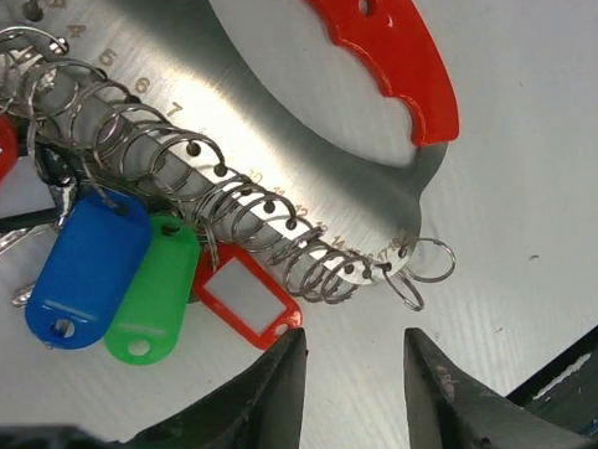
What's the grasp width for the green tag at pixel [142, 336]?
Approximately 1.7 cm.
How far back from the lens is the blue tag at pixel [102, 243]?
The blue tag at pixel [102, 243] sits about 13.3 cm away.
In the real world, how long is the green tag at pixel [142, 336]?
About 4.6 cm, I think.
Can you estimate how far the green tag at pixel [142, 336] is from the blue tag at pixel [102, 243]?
Just about 3.1 cm.
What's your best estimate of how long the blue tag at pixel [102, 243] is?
About 4.7 cm.
